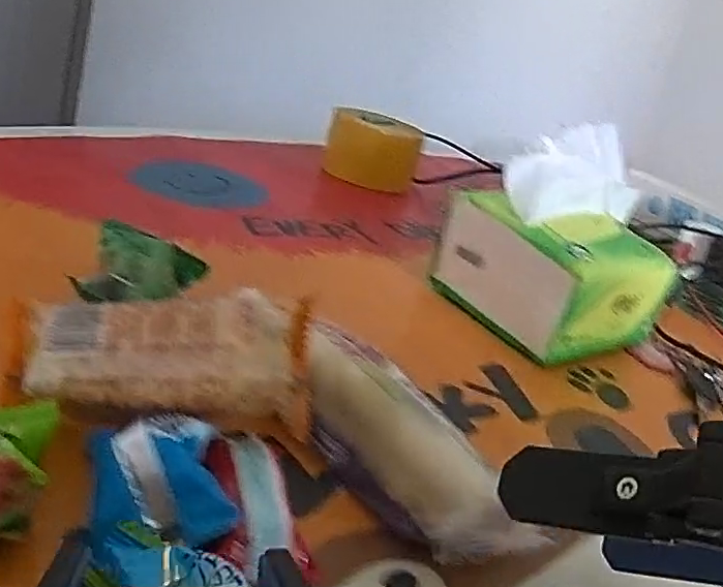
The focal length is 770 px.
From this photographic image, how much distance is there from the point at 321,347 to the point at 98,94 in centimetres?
175.5

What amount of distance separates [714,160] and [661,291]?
42.7cm

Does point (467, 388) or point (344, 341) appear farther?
point (467, 388)

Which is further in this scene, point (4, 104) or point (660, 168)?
point (4, 104)

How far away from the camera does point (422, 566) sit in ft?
0.775

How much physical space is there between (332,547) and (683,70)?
769 millimetres

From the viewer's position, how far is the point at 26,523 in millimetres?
187

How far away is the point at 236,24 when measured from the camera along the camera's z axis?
4.581ft

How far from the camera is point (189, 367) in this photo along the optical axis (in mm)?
225

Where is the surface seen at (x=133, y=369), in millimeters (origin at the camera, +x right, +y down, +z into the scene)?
(-68, 23, 224)

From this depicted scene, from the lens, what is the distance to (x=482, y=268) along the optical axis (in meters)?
0.423

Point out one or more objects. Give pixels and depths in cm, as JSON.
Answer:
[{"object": "long white pack", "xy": [404, 458], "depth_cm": 24.1}, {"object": "blue packet", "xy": [160, 484], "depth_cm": 19.6}, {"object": "tape roll", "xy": [370, 148], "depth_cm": 60.5}, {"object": "cracker pack", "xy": [160, 354], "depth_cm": 22.8}, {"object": "dark green packet", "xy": [141, 263], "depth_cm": 30.1}]

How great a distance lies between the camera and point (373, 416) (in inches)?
9.85

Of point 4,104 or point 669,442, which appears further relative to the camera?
point 4,104

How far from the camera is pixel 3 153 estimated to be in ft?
1.549

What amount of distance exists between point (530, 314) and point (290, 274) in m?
0.130

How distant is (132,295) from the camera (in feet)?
0.960

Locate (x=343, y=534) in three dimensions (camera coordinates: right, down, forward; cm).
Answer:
(-0.4, 7.7, 23.9)
